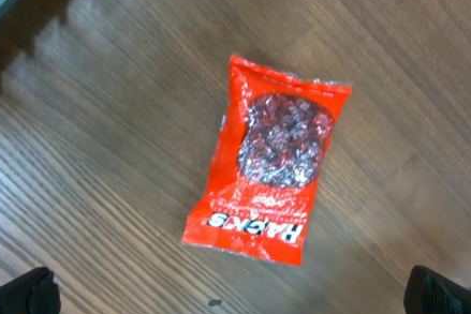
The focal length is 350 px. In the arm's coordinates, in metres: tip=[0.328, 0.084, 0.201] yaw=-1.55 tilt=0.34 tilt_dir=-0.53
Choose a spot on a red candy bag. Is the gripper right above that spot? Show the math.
Red candy bag: at (247, 220)
Where the gripper would land: (186, 160)
Gap right in the picture ~ 0.050 m
Gap up in the picture ~ -0.050 m
Picture right, in the arm's axes = (cos(yaw), sin(yaw)) = (cos(-1.55), sin(-1.55)) = (0.021, -1.000)
Picture up, in the arm's axes = (-sin(yaw), cos(yaw)) = (1.000, 0.021)
Move = gap right * picture right + gap up * picture up = 0.050 * (0.021, -1.000) + (-0.050) * (1.000, 0.021) = (-0.049, -0.051) m
Goal = tip + move = (0.328, 0.084) + (-0.049, -0.051) = (0.279, 0.033) m
Length of the move = sqrt((-0.049)**2 + (-0.051)**2) = 0.071 m
Lined up (within 0.02 m)? 0.071 >= 0.02, so no
